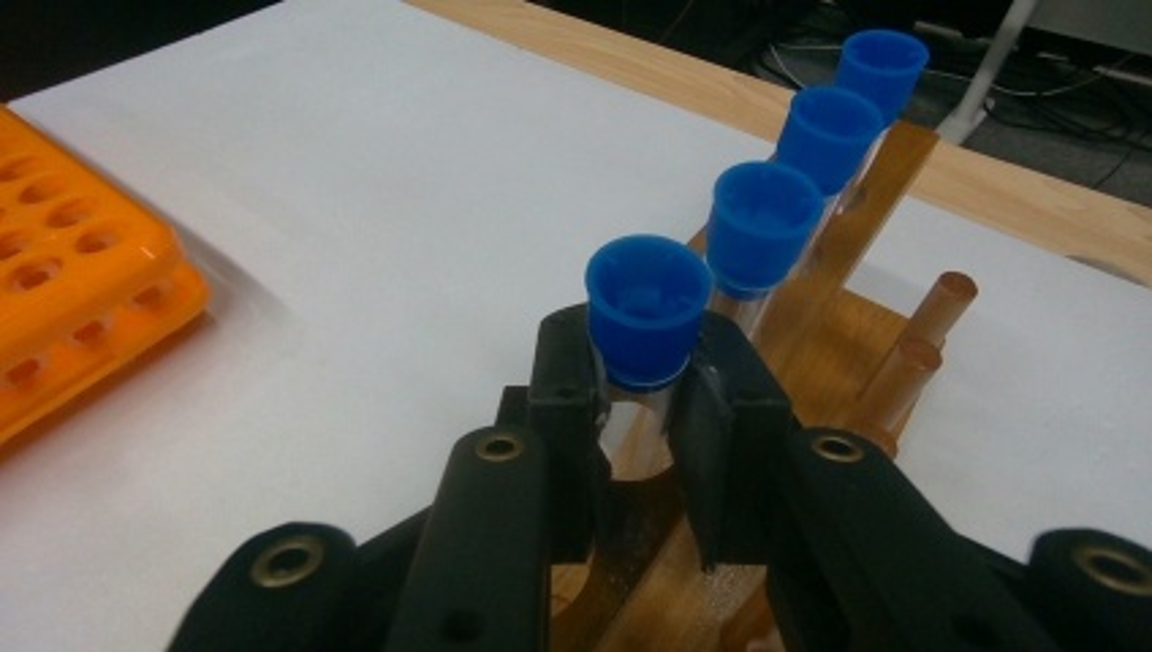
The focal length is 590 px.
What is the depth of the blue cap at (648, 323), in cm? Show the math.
True size: about 2.2 cm
Opposite edges: (648, 237), (648, 389)
Size in pixels = 389 - 237 = 152 px
Distance from the camera = focal length * true size / size in pixels = 590 * 2.2 / 152 = 8.5 cm
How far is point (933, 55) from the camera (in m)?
1.690
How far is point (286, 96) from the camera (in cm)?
36.2
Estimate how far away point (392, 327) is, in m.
0.239
